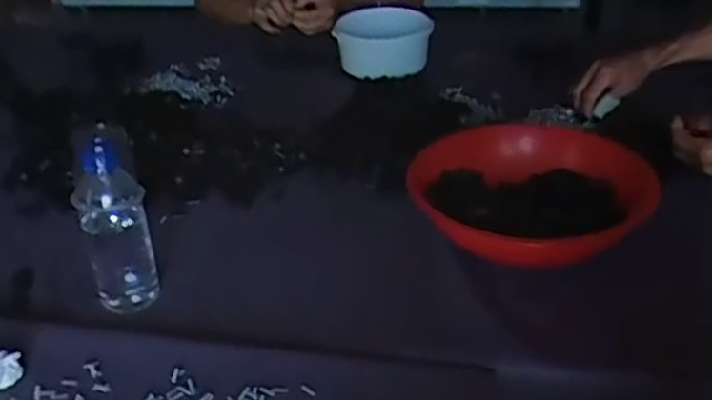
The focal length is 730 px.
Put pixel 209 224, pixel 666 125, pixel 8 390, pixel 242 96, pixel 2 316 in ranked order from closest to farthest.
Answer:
pixel 8 390
pixel 2 316
pixel 209 224
pixel 666 125
pixel 242 96

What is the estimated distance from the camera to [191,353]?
64.7cm

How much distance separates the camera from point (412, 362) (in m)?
0.642

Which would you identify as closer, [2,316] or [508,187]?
[2,316]

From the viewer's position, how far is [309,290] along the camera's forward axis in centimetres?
95.2

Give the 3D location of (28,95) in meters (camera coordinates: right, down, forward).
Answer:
(-0.508, -0.162, 1.146)

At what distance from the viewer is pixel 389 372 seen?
64.1 centimetres

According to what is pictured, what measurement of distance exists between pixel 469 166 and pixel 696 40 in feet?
1.156

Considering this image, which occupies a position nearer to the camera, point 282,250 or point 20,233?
point 20,233

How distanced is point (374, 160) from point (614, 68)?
0.338 metres

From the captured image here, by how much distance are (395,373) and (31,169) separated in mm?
616

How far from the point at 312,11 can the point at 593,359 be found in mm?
811

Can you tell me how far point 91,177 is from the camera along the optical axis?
0.661 metres

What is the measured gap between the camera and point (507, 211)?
888mm

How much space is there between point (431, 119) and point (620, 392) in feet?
1.650

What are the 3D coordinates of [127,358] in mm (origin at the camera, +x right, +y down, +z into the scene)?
(-203, 141, 650)

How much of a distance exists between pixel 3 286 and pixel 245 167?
31.3 centimetres

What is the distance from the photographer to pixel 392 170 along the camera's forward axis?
103.4cm

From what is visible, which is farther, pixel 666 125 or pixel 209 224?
pixel 666 125

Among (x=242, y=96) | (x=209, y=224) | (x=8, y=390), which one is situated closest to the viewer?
(x=8, y=390)

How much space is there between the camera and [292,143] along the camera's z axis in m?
0.981

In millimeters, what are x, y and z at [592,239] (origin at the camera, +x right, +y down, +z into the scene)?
(218, 37, 671)

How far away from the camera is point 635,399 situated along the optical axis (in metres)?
0.622
